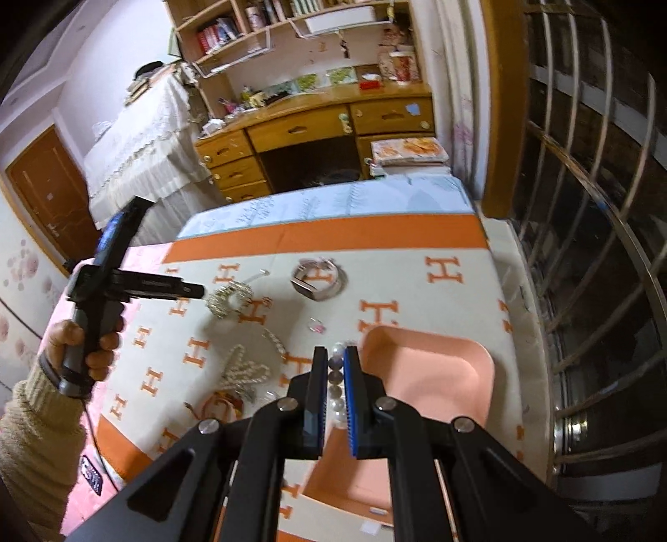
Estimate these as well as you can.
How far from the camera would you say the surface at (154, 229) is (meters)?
1.46 m
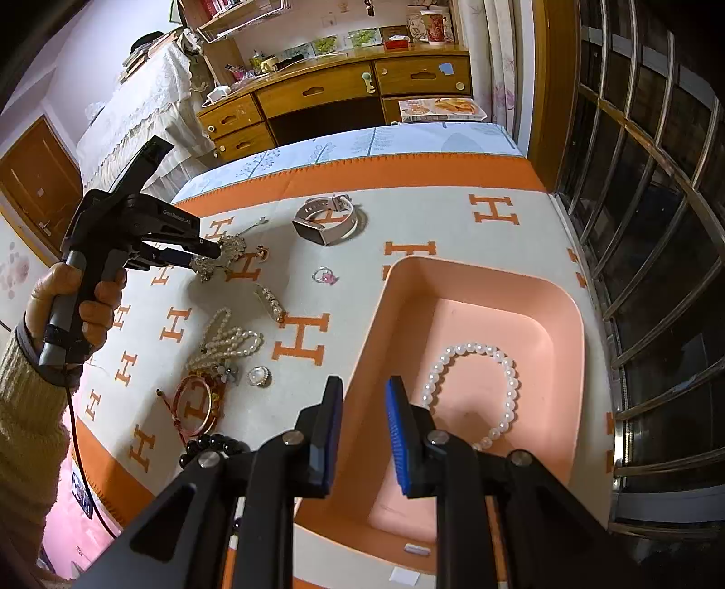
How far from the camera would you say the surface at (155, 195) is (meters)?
1.20 m
